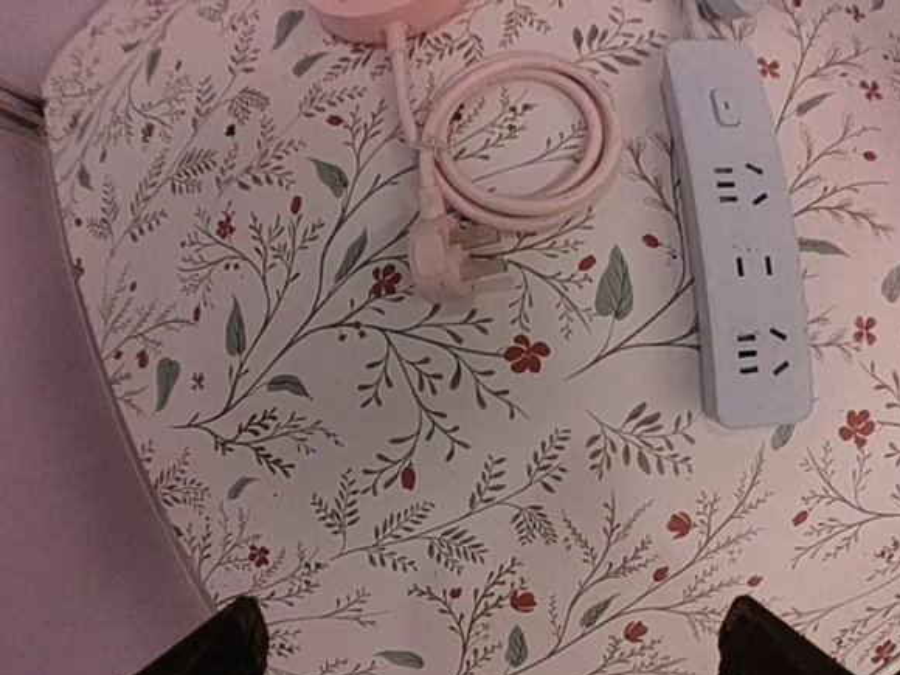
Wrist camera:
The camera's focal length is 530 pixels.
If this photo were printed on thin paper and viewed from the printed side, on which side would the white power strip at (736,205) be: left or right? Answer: Right.
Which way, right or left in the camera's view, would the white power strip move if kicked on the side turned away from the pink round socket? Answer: Left.
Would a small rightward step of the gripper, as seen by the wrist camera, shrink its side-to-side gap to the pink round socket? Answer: No.
